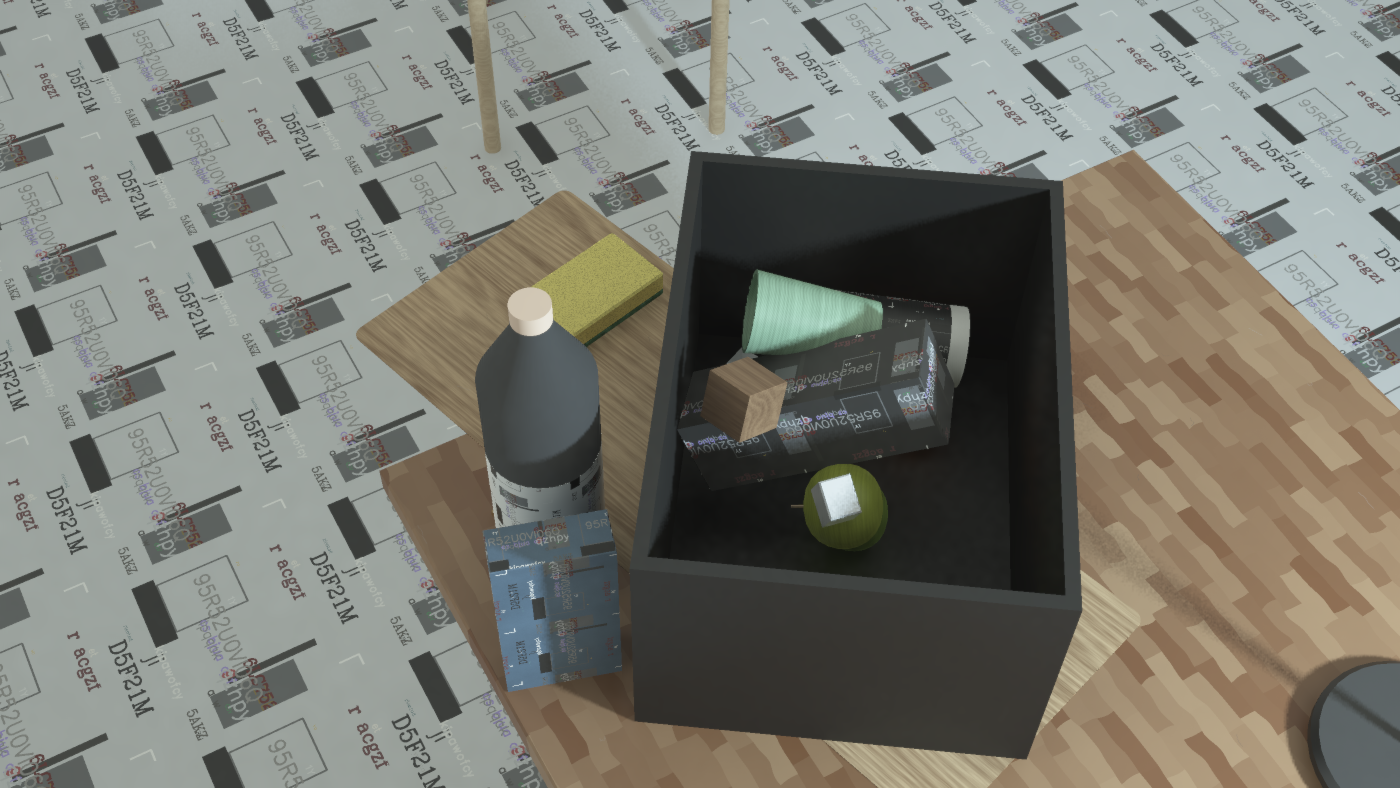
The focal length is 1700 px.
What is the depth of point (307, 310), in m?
2.627
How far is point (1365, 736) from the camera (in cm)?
128.7
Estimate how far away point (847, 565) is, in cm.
139.1
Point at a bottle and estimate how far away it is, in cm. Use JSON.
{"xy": [540, 417], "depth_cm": 118.6}
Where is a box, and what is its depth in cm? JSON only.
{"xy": [833, 408], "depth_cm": 128.5}
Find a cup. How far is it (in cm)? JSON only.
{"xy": [801, 315], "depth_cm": 132.2}
